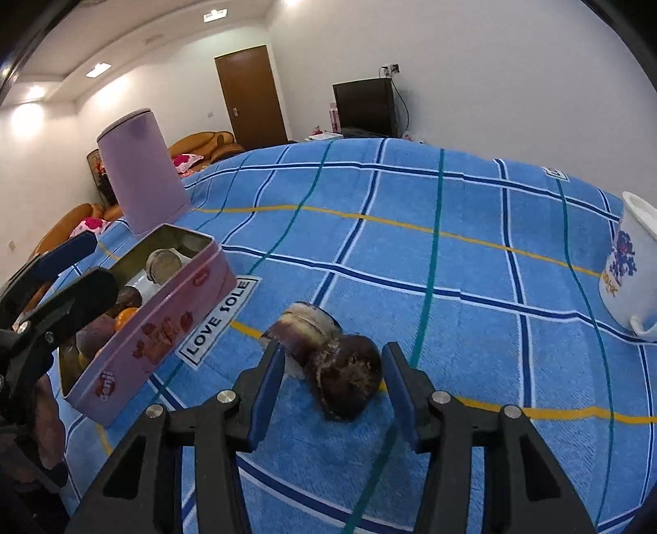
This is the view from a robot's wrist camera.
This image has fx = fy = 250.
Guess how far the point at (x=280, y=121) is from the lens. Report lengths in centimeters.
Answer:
Estimated at 359.6 cm.
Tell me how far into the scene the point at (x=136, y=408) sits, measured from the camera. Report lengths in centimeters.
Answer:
Around 13.3 cm.
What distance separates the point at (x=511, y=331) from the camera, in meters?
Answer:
0.136 m, roughly.
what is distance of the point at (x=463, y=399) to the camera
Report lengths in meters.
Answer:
Maybe 0.114 m.
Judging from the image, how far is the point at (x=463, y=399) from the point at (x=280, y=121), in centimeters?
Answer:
Around 456.8 cm.
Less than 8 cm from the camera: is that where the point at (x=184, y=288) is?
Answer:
no
